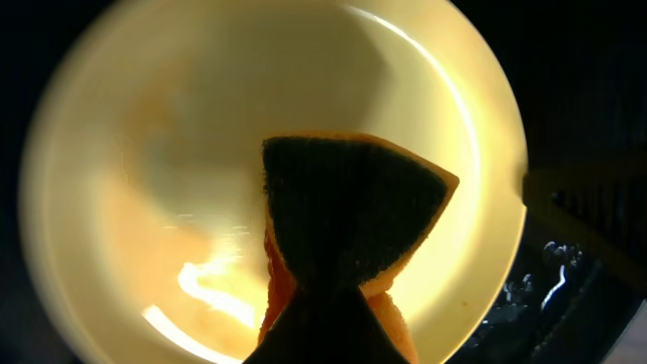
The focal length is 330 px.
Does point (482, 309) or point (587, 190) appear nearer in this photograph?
point (587, 190)

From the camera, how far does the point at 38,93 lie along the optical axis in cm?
10.7

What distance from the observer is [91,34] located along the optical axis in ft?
0.350

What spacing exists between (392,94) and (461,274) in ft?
0.289

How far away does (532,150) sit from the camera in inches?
6.36

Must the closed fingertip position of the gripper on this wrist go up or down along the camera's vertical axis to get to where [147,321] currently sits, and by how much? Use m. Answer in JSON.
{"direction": "down", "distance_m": 0.021}

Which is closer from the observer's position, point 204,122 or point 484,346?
point 204,122

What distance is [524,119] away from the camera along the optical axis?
6.16 inches

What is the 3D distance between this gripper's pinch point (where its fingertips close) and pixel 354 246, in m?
0.022

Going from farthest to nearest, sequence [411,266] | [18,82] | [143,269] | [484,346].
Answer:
1. [484,346]
2. [411,266]
3. [143,269]
4. [18,82]

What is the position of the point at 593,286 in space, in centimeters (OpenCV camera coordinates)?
(15.3, 6.0, 18.6)

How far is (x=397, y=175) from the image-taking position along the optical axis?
0.089m

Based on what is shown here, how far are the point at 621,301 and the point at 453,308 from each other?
11.4 cm

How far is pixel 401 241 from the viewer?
0.302 ft

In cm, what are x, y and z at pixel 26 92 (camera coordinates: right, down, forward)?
(-9.8, -2.9, 10.6)

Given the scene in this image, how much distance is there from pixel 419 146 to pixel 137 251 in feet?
0.396

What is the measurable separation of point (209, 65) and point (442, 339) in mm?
155

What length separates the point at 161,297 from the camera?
128mm

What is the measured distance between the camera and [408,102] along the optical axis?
0.442 ft

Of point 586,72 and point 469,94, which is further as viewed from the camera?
point 586,72

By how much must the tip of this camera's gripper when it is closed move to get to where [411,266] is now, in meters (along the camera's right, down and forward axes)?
(0.040, 0.004, 0.054)

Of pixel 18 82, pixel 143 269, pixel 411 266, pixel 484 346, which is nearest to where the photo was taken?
pixel 18 82

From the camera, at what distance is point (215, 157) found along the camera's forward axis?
0.403 feet

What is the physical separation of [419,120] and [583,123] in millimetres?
97

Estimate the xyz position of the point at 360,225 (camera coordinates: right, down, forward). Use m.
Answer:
(0.009, 0.011, 0.085)

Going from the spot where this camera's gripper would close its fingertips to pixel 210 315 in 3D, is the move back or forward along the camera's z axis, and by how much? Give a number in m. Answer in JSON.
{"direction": "forward", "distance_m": 0.040}

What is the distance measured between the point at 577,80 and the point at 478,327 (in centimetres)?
13.5
